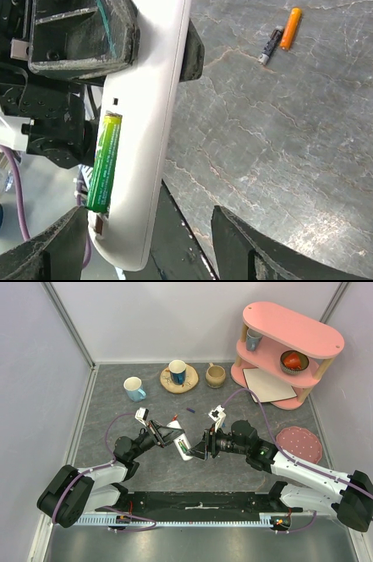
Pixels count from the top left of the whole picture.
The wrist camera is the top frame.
Prompt: How much left-right adjustment before the fingers are lined up with the orange-red battery at column 291, row 28?
a. left by 5.9 in b. right by 5.9 in
Response: b.

Prompt: Gripper needs to go left or right to reach the green battery at column 103, row 162?
a. right b. left
Response: b.

Prompt: Suppose you drive the end effector forward by 1 in. Would you still come up short of the green battery at column 103, row 162?
a. No b. Yes
Response: a.

